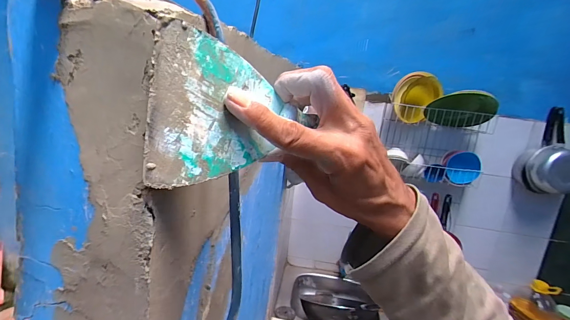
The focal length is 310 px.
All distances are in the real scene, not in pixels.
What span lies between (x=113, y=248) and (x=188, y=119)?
90 mm

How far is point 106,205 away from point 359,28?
4.429 ft

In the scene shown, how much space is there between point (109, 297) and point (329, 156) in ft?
0.547

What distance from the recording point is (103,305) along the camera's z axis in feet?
0.642

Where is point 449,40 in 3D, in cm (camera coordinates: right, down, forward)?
(72.9, -53.2, 137.0)

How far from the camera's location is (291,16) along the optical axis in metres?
1.374

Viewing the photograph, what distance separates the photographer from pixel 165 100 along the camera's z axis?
0.176 metres

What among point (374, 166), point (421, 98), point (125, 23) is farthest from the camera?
point (421, 98)

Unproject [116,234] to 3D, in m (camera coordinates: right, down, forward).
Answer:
(-0.101, 0.045, 0.185)

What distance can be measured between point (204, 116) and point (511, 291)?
5.699ft

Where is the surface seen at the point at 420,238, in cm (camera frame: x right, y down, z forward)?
(10.8, 6.3, 24.7)

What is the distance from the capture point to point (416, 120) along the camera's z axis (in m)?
1.287

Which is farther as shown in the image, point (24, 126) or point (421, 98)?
point (421, 98)

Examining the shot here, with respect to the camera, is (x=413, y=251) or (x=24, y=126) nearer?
(x=24, y=126)

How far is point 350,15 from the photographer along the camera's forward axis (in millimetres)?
1293

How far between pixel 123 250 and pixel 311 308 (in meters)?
1.197

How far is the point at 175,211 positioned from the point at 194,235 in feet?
0.152

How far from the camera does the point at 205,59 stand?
0.190 m

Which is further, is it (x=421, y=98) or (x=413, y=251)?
(x=421, y=98)

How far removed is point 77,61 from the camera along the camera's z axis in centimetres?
17.6

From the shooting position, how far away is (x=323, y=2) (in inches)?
51.25

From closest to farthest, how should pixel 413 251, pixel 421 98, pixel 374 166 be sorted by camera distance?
pixel 374 166, pixel 413 251, pixel 421 98

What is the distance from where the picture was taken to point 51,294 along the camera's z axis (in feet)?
0.661
